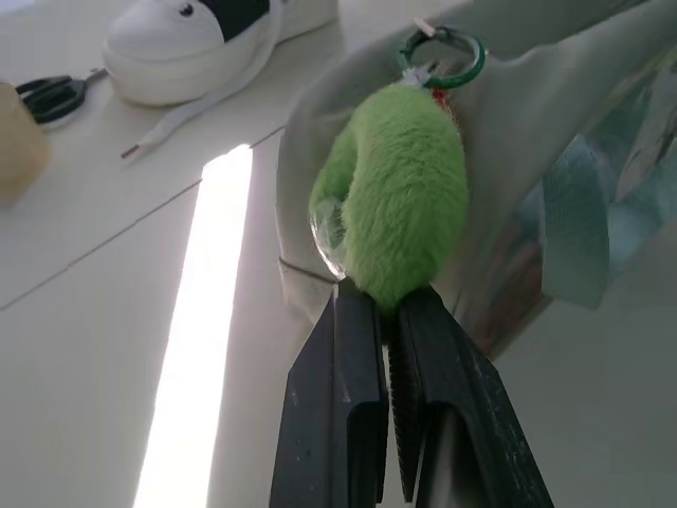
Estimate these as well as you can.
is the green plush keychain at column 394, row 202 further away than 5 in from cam no
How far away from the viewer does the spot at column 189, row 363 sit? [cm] 22.4
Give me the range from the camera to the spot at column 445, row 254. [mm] 83
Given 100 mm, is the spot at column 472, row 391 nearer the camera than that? yes
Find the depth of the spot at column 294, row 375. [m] 0.067
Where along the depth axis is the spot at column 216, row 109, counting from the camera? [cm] 36.7
